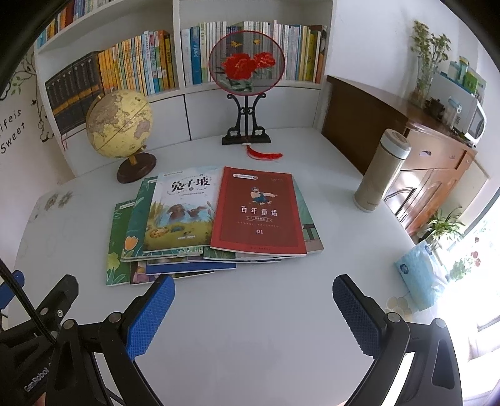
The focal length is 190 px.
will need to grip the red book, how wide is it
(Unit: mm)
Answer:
165mm
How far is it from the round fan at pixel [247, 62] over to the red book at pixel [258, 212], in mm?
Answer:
407mm
